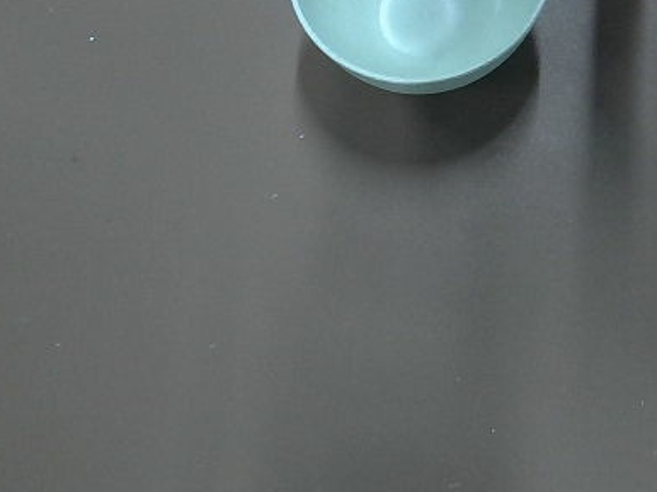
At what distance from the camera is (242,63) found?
45.8 centimetres

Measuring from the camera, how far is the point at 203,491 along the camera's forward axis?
0.408m

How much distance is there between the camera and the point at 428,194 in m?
0.419

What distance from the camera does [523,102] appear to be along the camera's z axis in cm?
41.9

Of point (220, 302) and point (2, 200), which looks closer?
point (220, 302)

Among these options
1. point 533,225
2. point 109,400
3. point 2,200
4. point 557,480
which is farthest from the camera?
point 2,200

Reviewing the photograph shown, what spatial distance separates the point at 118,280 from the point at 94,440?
8.4 cm

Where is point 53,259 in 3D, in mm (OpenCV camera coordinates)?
(-150, 7, 454)

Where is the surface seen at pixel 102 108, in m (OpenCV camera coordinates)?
(-0.129, -0.080, 0.470)

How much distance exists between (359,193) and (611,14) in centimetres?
17.2

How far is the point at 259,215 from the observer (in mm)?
435

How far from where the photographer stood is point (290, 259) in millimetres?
427

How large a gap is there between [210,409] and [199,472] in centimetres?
3.1

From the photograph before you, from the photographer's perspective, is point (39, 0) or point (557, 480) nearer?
point (557, 480)

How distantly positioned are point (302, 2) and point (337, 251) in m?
0.129

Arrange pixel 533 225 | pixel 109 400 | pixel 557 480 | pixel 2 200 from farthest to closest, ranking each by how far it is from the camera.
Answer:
pixel 2 200 → pixel 109 400 → pixel 533 225 → pixel 557 480

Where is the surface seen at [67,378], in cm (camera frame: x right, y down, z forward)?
(-13.7, 7.0, 43.7)

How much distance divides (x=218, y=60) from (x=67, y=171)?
106mm

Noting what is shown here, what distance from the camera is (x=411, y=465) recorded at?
39.0cm

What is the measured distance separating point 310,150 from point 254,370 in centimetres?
12.2

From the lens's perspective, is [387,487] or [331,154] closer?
[387,487]

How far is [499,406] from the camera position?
15.24 inches

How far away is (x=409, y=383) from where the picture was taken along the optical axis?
1.308ft
